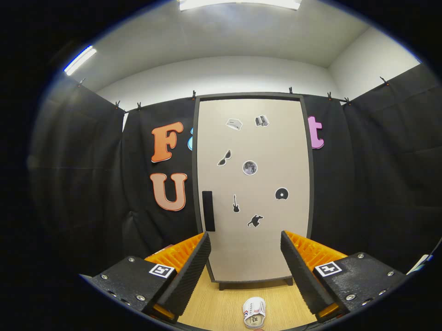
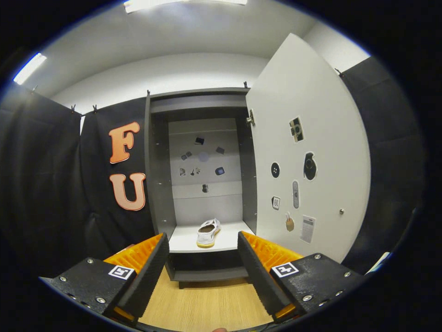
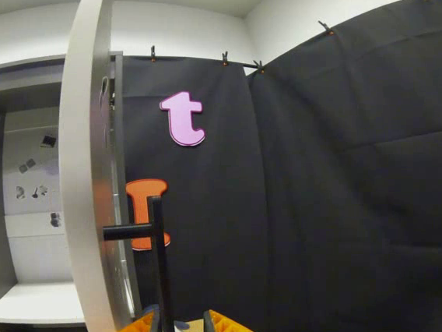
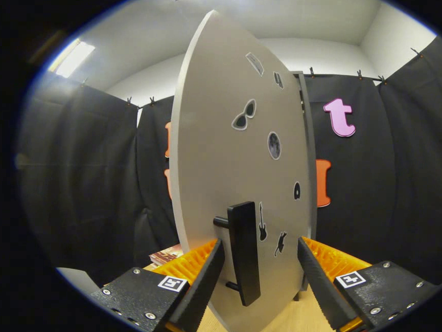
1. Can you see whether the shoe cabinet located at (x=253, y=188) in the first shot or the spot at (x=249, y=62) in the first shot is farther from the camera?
The spot at (x=249, y=62) in the first shot, it's more distant.
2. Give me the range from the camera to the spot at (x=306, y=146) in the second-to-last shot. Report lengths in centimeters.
The camera is 100.3 centimetres from the spot at (x=306, y=146) in the second-to-last shot.
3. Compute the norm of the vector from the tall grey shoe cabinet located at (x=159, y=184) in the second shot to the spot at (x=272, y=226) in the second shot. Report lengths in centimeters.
Best guess: 39.8 centimetres.
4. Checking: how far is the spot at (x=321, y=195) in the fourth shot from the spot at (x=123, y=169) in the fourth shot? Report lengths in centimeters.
Straight line: 131.5 centimetres.
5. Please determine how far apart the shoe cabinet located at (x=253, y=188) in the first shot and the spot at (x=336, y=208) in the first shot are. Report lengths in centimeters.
That's roughly 97.8 centimetres.
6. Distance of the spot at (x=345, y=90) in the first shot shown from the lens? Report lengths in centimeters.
Close to 89.9 centimetres.
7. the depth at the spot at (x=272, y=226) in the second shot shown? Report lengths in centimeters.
Approximately 35.1 centimetres.
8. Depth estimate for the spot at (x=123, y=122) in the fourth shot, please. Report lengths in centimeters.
About 112.5 centimetres from the camera.
